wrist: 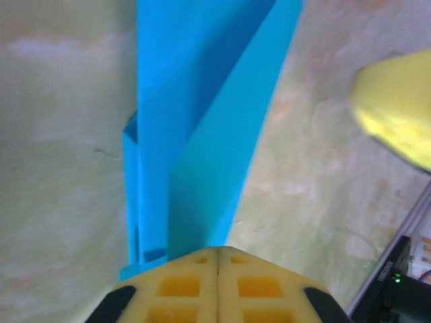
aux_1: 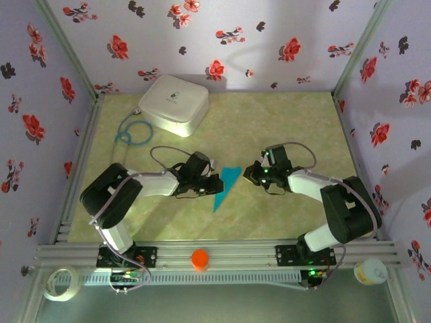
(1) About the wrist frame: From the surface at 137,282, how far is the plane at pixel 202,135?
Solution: Around 4 centimetres
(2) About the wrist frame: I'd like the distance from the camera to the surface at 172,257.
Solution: Around 8 centimetres
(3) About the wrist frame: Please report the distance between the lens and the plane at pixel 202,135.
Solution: Around 8 centimetres
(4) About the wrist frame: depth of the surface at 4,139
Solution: Around 7 centimetres
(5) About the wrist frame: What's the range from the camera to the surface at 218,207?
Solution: Around 8 centimetres
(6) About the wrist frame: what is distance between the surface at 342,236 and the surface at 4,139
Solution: Around 25 centimetres
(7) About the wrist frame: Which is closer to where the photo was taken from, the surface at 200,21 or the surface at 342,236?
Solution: The surface at 200,21
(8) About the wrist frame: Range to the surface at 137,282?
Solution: Around 7 centimetres
